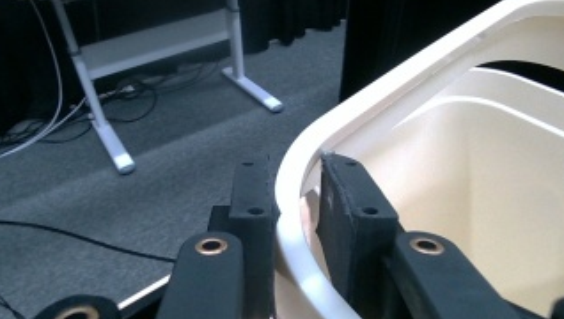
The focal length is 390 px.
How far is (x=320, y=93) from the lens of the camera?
6.506 feet

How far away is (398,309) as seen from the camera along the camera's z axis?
0.070m

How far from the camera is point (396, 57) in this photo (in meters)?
1.440

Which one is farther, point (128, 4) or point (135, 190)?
point (128, 4)

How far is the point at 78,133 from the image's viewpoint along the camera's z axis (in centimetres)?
171.6

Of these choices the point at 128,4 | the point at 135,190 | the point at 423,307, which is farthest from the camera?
the point at 128,4

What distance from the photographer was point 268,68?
2180 millimetres

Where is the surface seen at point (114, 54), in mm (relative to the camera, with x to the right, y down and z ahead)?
(-729, -458, 1631)

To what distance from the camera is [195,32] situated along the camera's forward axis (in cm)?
182.3

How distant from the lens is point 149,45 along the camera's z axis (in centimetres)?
171.4

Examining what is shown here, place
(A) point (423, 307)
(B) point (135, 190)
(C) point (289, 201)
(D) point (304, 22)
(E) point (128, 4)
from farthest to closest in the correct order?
(D) point (304, 22) → (E) point (128, 4) → (B) point (135, 190) → (C) point (289, 201) → (A) point (423, 307)

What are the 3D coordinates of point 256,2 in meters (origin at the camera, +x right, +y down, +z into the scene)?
(-0.148, -0.880, 2.167)

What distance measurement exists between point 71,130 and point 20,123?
0.259 metres

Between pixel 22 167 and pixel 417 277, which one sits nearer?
pixel 417 277

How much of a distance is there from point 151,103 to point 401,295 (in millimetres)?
1981

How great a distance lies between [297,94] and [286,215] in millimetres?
1904

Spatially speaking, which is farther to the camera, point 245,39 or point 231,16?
point 245,39

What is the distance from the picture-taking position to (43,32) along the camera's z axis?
156.3 cm

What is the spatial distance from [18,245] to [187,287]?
1.498 meters

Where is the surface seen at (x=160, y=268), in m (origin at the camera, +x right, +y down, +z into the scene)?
(-0.384, 0.344, 1.183)

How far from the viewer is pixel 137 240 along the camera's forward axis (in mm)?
1268

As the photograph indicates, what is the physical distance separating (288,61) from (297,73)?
0.151m

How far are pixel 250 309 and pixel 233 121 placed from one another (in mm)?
1739
